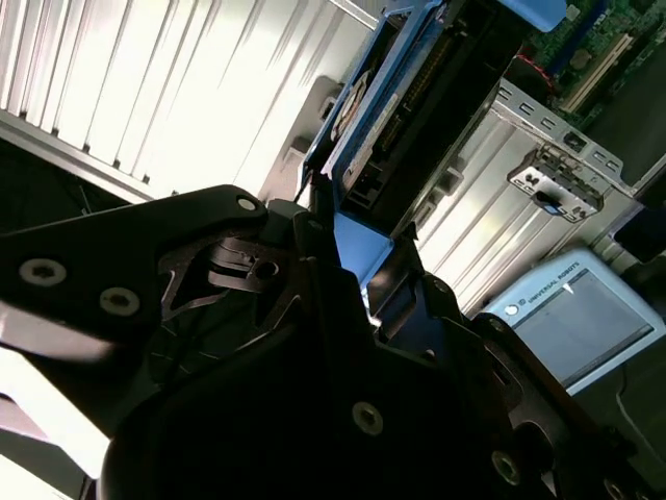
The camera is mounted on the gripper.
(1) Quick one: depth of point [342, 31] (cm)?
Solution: about 44.3 centimeters
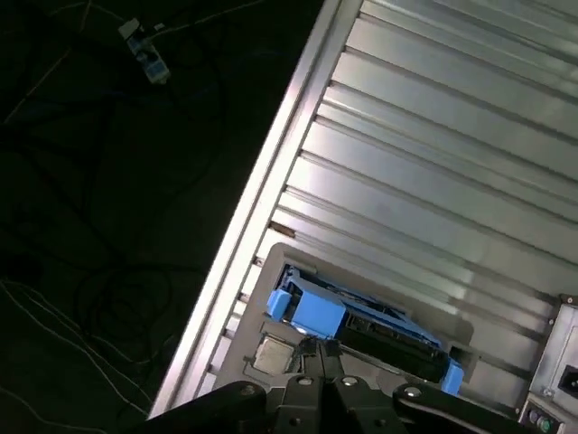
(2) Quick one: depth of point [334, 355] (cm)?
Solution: about 14.5 centimeters
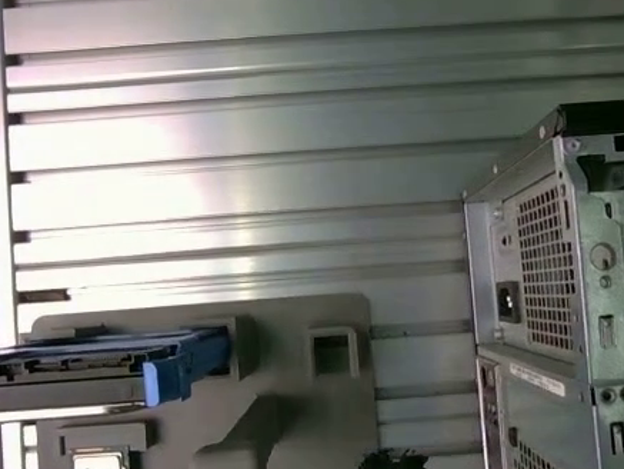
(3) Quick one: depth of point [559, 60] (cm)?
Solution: about 37.7 centimeters
